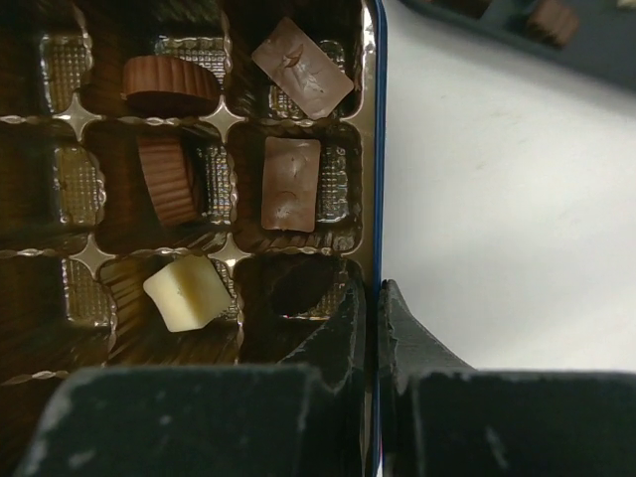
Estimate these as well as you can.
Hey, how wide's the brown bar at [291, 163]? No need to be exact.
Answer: 22mm
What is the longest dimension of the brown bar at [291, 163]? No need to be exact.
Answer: 36mm
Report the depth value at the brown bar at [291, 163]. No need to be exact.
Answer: 174mm
